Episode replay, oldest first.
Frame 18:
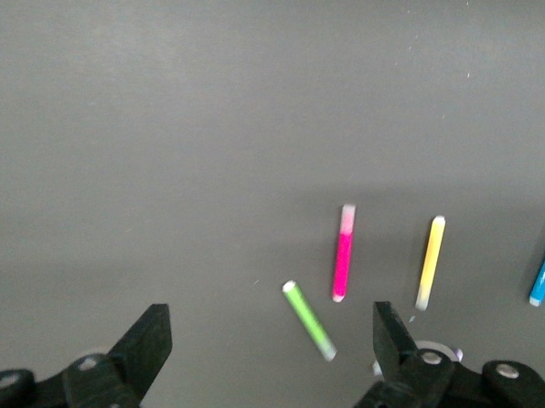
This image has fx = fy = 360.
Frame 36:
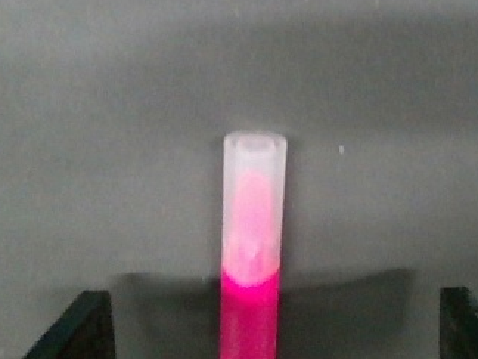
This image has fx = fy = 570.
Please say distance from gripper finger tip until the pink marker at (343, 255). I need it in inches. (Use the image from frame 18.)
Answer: 12.6 inches
